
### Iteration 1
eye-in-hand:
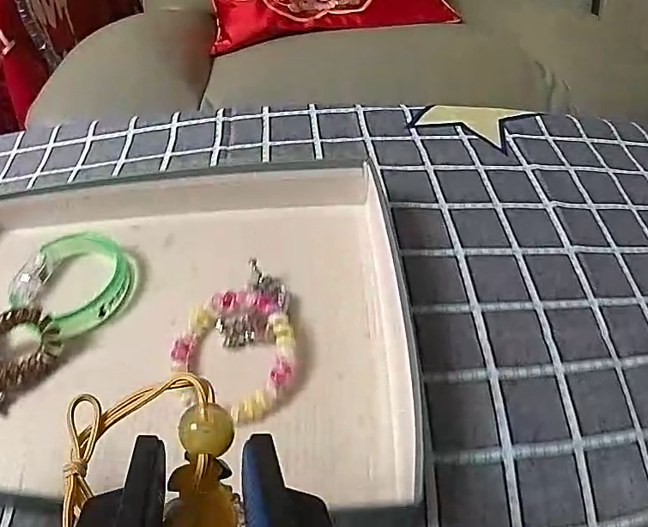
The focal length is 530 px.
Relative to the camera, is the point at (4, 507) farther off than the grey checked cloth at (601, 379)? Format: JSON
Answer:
{"value": false}
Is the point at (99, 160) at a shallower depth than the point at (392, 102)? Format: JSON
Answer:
{"value": true}
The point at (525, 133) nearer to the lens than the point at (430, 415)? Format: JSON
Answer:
{"value": false}

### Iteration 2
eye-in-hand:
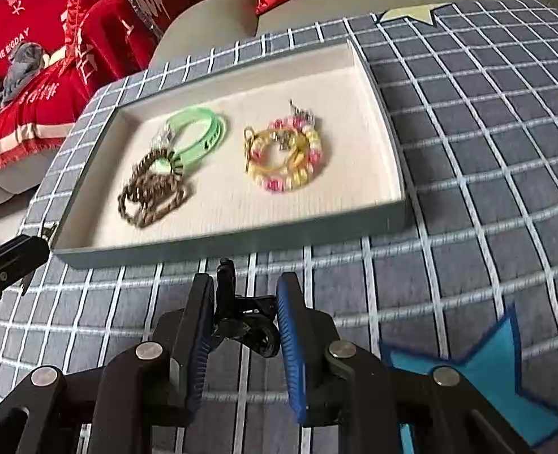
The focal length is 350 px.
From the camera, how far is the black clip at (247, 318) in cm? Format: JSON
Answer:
{"value_cm": 11.7}
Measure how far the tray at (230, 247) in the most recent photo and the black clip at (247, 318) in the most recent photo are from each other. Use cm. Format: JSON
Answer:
{"value_cm": 12.2}
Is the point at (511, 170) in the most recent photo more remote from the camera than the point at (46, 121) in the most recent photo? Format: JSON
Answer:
{"value": false}
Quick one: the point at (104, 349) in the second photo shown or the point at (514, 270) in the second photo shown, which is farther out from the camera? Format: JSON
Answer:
{"value": "point at (104, 349) in the second photo shown"}
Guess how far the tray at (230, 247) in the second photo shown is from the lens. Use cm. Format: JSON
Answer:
{"value_cm": 23.6}
